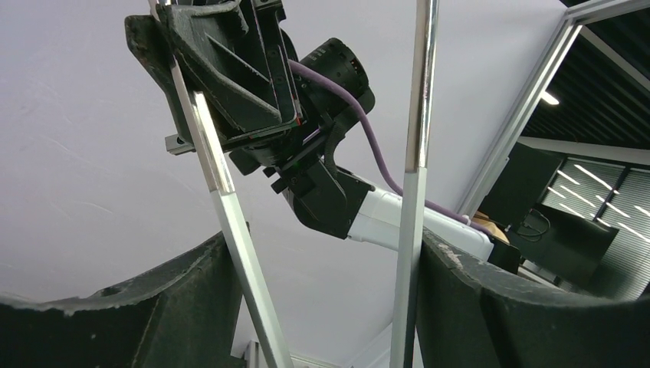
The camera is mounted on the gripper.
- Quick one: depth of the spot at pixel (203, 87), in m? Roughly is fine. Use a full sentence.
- Relative to the camera, the spot at pixel (203, 87) sits at a depth of 0.13 m.
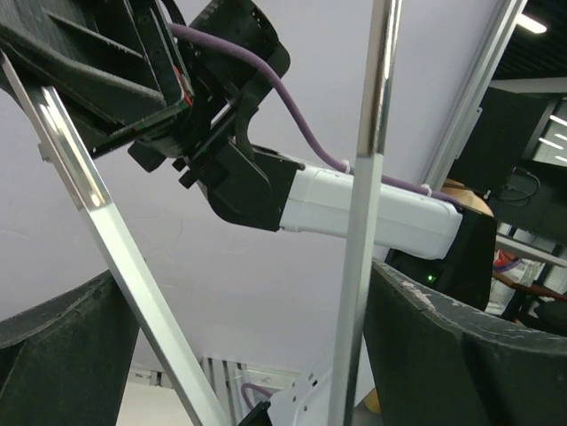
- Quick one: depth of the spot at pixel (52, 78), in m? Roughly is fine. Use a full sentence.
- Relative to the camera, the spot at pixel (52, 78) sits at a depth of 0.12 m.
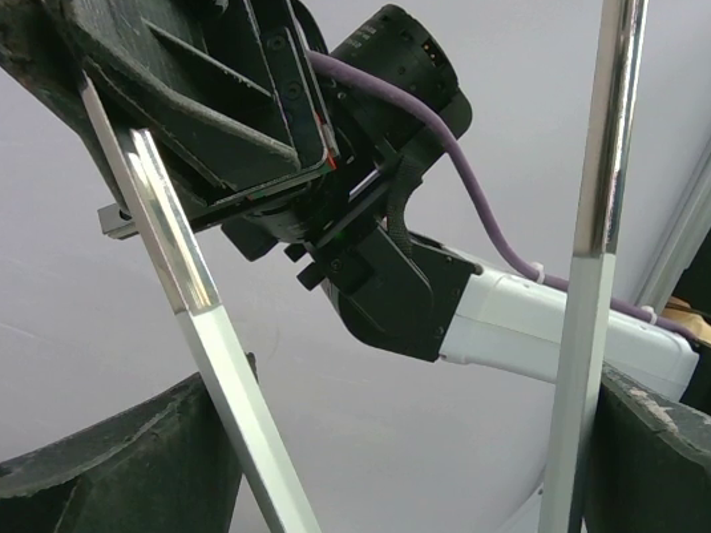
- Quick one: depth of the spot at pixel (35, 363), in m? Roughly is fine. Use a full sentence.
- Relative to the camera, the spot at pixel (35, 363) sits at a depth of 0.63 m.
